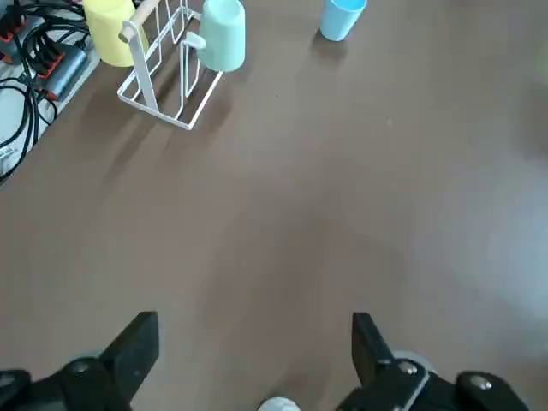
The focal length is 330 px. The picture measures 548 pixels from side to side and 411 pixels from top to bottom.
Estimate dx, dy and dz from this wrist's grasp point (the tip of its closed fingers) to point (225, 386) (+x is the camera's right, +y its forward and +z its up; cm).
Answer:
(-6.0, 29.5, -19.0)

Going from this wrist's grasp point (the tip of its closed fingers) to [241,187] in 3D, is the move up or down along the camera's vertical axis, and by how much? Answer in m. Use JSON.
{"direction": "up", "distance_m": 0.089}

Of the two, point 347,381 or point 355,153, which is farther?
point 355,153

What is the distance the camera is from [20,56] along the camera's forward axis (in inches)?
21.03

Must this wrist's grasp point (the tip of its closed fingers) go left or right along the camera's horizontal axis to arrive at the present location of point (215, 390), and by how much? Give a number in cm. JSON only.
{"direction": "left", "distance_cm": 7.3}

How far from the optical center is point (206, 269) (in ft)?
1.62

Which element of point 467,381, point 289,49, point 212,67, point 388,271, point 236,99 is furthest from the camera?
point 289,49

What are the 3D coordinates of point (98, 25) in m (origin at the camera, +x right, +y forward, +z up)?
(-0.227, 0.420, 0.236)

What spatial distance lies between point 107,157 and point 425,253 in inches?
21.49

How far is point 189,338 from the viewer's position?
0.46m

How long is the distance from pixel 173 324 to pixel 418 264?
0.40 meters

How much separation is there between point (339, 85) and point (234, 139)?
0.24 m

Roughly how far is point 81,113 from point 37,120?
6.5 cm

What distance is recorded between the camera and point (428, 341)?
0.52m

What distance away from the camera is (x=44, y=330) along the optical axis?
1.421ft

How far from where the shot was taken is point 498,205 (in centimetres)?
62.8

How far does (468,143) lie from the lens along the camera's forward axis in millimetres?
661

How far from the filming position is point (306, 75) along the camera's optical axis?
639 mm

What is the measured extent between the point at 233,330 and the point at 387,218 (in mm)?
316

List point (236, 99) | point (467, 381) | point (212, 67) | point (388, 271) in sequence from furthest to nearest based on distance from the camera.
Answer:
point (236, 99) > point (388, 271) > point (212, 67) > point (467, 381)

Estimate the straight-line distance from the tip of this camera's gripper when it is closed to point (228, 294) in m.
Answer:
0.35

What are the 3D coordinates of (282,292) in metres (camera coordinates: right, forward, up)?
(0.011, 0.505, -0.125)

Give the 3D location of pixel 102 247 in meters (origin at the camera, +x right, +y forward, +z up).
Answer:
(-0.250, 0.478, -0.053)

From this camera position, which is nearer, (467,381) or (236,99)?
(467,381)

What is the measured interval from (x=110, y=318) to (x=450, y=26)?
905mm

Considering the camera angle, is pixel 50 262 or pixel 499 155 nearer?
pixel 50 262

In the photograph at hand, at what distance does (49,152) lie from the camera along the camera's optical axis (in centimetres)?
50.5
